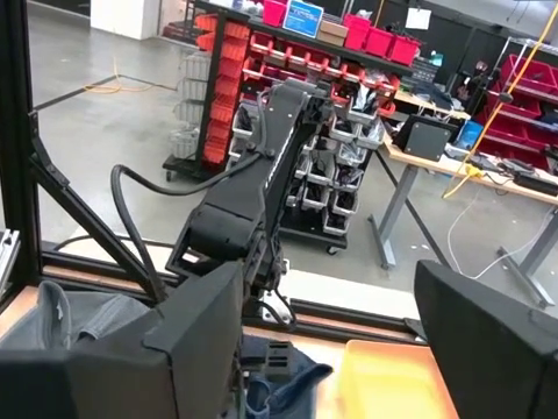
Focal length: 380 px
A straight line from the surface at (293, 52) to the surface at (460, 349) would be 217 cm long.
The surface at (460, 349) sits 8 cm from the camera.
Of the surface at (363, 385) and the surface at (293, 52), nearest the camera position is the surface at (363, 385).
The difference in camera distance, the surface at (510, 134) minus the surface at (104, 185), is 232 cm.
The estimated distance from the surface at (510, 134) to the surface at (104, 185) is 493 cm.
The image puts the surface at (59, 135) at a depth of 302 cm.
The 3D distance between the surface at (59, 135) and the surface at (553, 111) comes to 567 cm.
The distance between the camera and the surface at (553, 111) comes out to 476 cm.
